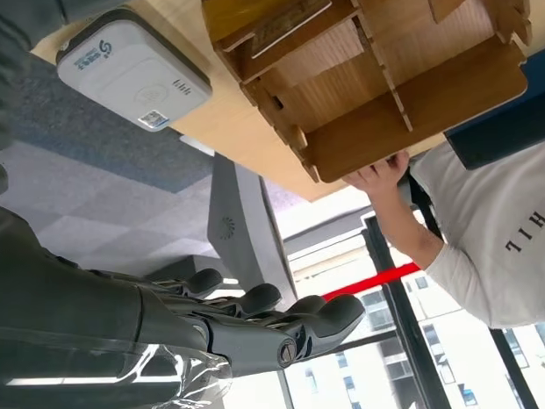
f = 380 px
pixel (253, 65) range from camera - 29.6 centimetres
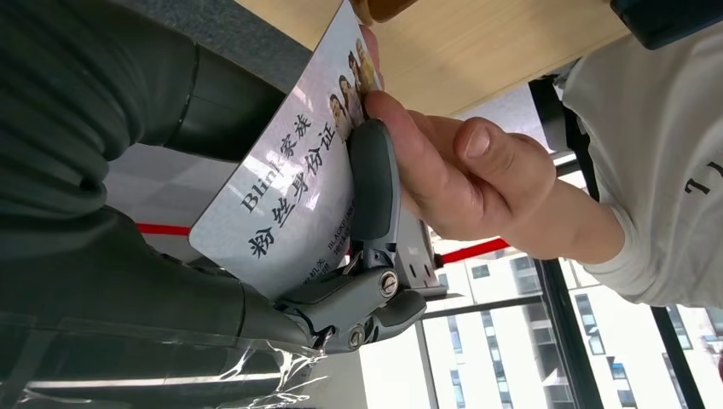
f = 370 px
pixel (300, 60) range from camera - 158.5 centimetres
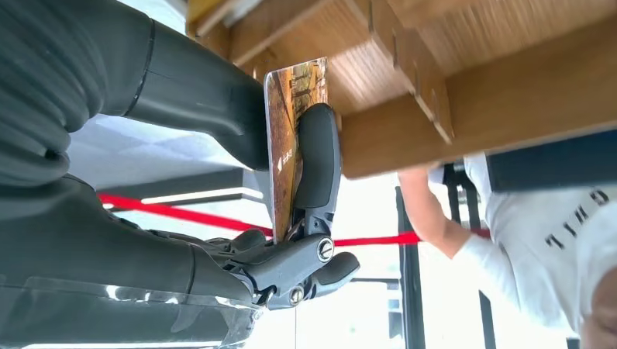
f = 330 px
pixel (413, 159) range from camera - 28.6 centimetres
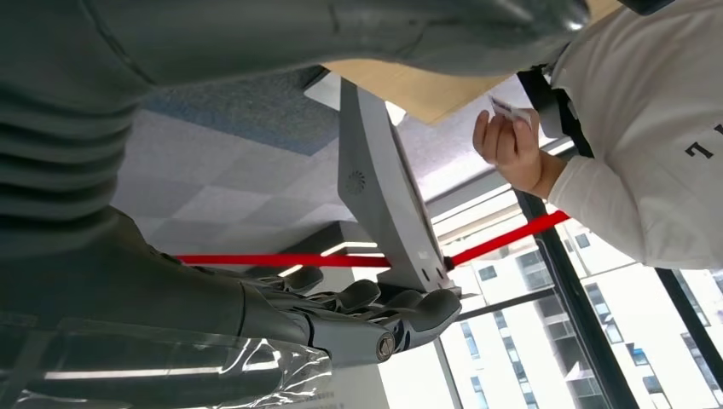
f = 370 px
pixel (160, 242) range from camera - 284.2 centimetres
